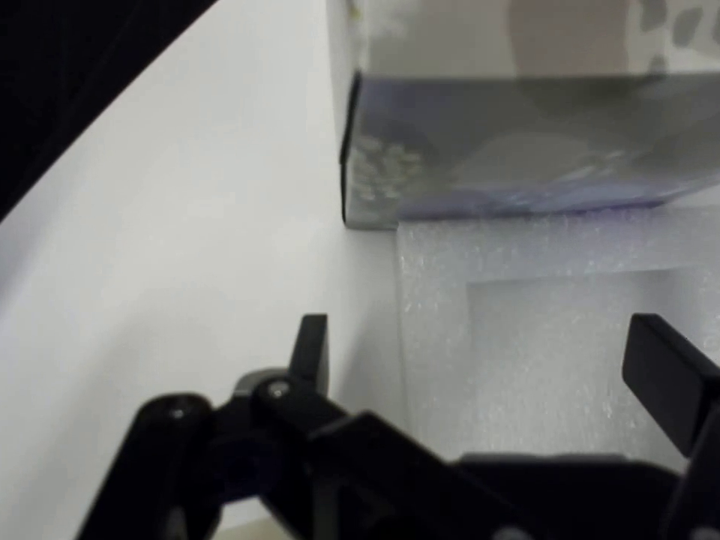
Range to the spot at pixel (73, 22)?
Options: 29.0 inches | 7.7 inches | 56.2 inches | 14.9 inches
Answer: 7.7 inches
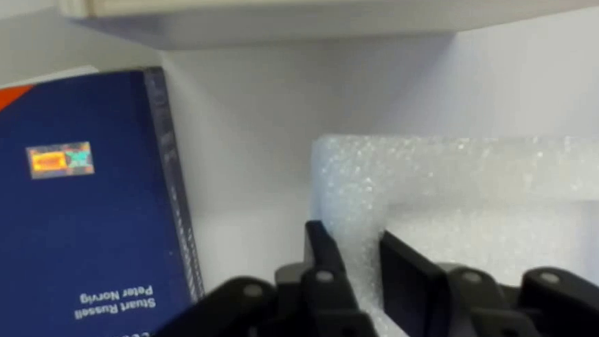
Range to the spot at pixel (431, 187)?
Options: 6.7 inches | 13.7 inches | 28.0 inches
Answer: 6.7 inches
